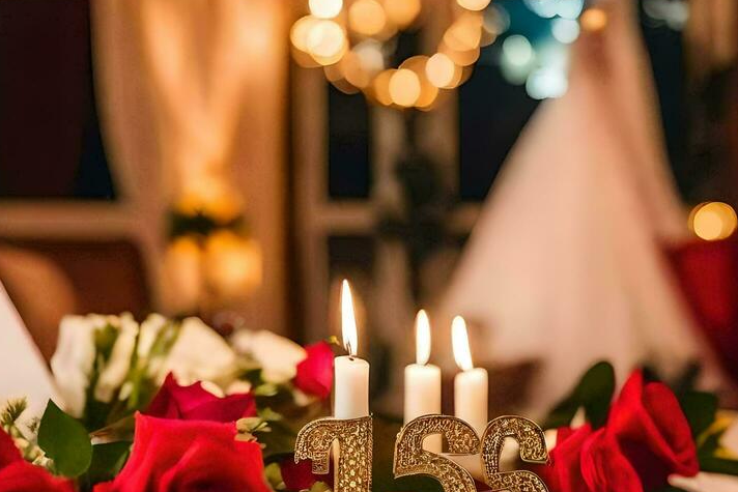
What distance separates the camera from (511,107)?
233 inches

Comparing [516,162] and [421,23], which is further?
[421,23]

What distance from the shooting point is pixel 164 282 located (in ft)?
17.6

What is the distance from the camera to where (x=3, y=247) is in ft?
9.82

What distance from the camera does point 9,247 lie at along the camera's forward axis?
9.90 feet

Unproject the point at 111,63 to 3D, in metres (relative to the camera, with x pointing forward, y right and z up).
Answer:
(5.35, -0.96, 0.68)

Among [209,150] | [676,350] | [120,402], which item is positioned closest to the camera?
[120,402]

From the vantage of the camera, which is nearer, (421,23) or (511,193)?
(511,193)

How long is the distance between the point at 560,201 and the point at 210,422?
3310mm

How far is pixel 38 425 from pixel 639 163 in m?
3.61

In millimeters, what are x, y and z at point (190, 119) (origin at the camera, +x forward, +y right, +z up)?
(5418, -673, 476)

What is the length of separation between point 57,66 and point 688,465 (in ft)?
15.4

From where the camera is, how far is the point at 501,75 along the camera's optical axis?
19.4 feet

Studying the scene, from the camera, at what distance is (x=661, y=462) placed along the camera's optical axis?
1.15 meters

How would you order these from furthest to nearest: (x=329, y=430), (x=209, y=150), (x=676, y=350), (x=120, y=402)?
(x=209, y=150)
(x=676, y=350)
(x=120, y=402)
(x=329, y=430)

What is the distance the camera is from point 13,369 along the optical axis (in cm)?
171

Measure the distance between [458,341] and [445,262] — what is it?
4637mm

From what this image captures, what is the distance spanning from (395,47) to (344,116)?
0.36 m

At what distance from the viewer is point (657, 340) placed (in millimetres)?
3990

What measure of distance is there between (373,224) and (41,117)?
1344 mm

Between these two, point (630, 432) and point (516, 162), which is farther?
point (516, 162)

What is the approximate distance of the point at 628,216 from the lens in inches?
164

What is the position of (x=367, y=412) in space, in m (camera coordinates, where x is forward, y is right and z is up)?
(1.03, 0.00, -0.12)
